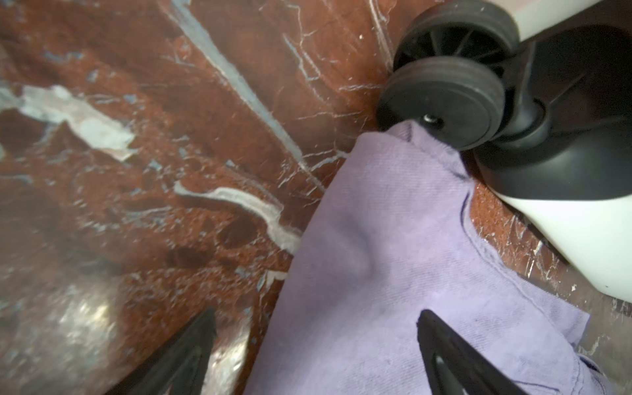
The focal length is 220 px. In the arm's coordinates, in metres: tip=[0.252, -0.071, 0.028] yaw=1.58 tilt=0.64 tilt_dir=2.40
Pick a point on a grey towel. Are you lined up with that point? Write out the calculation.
Grey towel: at (393, 255)
Going straight down, the gripper lands at: (305, 316)
Gap right in the image ≈ 0.040 m
Gap up in the image ≈ 0.024 m
Image right, in the arm's axes = (cos(yaw), sin(yaw)) = (cos(1.58), sin(1.58)) = (-0.009, 1.000)
Image up, in the arm's axes = (-sin(yaw), cos(yaw)) = (-1.000, -0.009)
Move = gap right × image right + gap up × image up = 0.040 × (-0.009, 1.000) + 0.024 × (-1.000, -0.009) = (-0.024, 0.040) m
Goal = tip + move = (0.252, -0.071) + (-0.024, 0.040) = (0.228, -0.031) m
Length of the move = √((-0.024)² + 0.040²) = 0.047 m
Lined up (within 0.02 m)? 0.047 ≥ 0.02, so no
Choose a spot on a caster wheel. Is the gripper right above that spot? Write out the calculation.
Caster wheel: at (446, 92)
Going straight down, the gripper lands at: (305, 316)
Gap right in the image ≈ 0.051 m
Gap up in the image ≈ 0.092 m
Image right, in the arm's axes = (cos(yaw), sin(yaw)) = (cos(1.58), sin(1.58)) = (-0.009, 1.000)
Image up, in the arm's axes = (-sin(yaw), cos(yaw)) = (-1.000, -0.009)
Move = gap right × image right + gap up × image up = 0.051 × (-0.009, 1.000) + 0.092 × (-1.000, -0.009) = (-0.092, 0.050) m
Goal = tip + move = (0.252, -0.071) + (-0.092, 0.050) = (0.160, -0.021) m
Length of the move = √((-0.092)² + 0.050²) = 0.105 m
Lined up (within 0.02 m)? 0.105 ≥ 0.02, so no
